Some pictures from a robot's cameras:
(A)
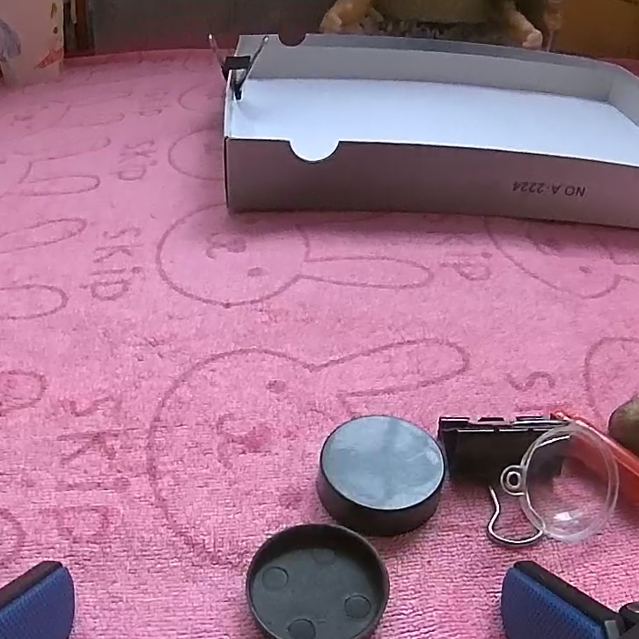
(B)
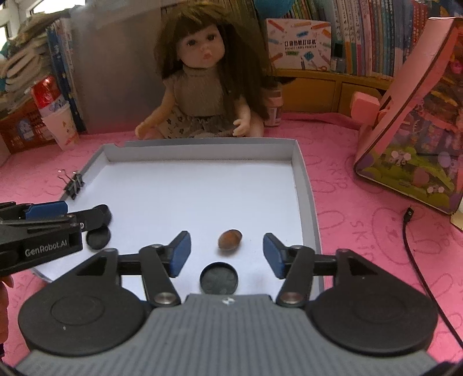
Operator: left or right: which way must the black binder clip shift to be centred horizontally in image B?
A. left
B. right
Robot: B
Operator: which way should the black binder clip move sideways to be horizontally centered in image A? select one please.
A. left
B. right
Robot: A
